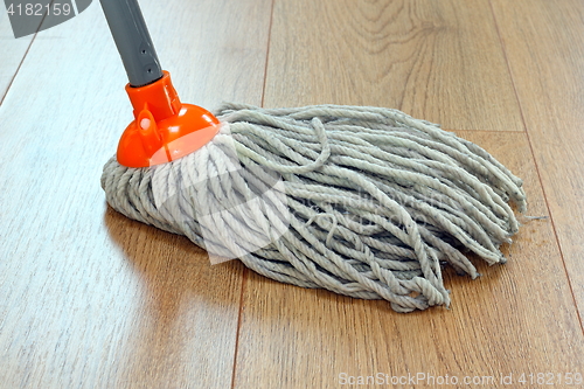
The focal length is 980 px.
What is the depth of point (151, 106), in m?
0.849
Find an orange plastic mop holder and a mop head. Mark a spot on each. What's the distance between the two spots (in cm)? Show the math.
Orange plastic mop holder: at (162, 126), depth ≈ 85.4 cm
Mop head: at (333, 199), depth ≈ 81.0 cm
Offset in the image plane ≈ 15.9 cm
Depth offset = 85.4 − 81.0 = 4.4 cm
Total distance = √(offset in the image plane² + depth offset²) = √(15.9² + 4.4²) = 16.5 cm
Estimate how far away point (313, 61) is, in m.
1.080
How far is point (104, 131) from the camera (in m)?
0.983
